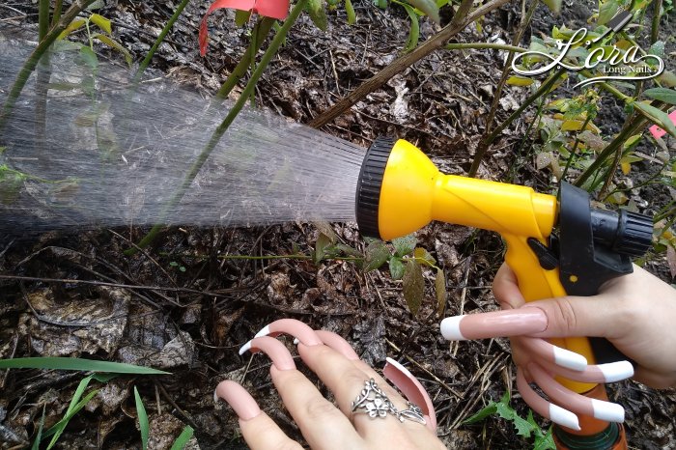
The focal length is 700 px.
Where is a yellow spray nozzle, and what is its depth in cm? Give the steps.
Location: (441, 197)
Edge pixels: (358, 183), (555, 216)
Size in pixels = √((555 - 358)² + (216 - 183)²) = 200 px
Physical size ≈ 10.6 cm
Distance = focal length × physical size / size in pixels = 700 × 10.6 / 200 = 37.1 cm
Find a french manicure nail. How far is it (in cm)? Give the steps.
Location: (494, 324)
Edge pixels: (441, 329), (547, 320)
Size in pixels = √((547 - 441)² + (329 - 320)²) = 106 px
Physical size ≈ 5.5 cm
Distance = focal length × physical size / size in pixels = 700 × 5.5 / 106 = 36.3 cm
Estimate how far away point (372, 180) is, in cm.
37.0
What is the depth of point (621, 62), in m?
0.53
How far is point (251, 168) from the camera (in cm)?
49.1
